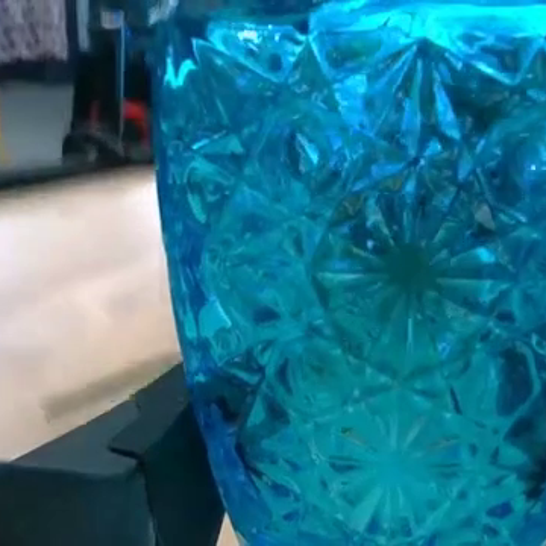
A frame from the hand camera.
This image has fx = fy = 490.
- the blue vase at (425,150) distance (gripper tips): 59 mm
